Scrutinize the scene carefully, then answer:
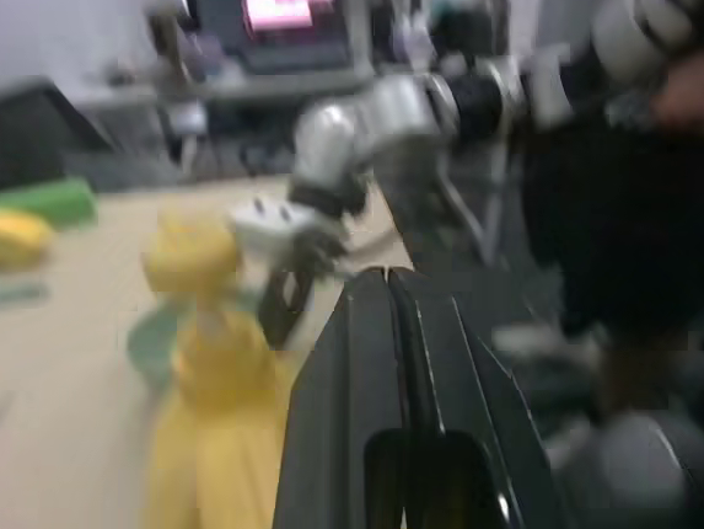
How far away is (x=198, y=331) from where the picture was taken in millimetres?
256

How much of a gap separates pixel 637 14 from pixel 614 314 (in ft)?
2.284

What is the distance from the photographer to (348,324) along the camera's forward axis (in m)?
0.071

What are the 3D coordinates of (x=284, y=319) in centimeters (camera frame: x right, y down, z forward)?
(-5.3, 4.2, 37.9)

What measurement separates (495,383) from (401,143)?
32.6 centimetres

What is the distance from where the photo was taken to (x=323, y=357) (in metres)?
0.070

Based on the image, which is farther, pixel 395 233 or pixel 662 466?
pixel 395 233

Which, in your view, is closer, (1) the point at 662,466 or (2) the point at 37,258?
(1) the point at 662,466

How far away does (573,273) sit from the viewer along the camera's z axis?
0.898m

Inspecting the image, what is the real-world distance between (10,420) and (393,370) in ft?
1.505

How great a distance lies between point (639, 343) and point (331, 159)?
0.845 meters

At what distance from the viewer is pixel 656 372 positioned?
0.943m

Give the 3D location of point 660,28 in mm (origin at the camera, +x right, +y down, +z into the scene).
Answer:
(218, -167, 334)

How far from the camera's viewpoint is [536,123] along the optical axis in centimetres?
45.5

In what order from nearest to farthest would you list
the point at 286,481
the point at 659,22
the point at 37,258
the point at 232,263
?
1. the point at 286,481
2. the point at 232,263
3. the point at 659,22
4. the point at 37,258

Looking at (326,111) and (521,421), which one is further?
(326,111)

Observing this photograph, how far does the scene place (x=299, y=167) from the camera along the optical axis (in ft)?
1.222

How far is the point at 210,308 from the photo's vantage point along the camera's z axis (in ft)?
0.838

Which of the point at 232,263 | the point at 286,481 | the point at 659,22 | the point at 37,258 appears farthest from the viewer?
the point at 37,258

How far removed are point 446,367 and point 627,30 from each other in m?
0.393

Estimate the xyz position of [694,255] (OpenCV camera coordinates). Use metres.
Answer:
(0.565, -0.015, 0.789)

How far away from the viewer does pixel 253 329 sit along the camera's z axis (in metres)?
0.275
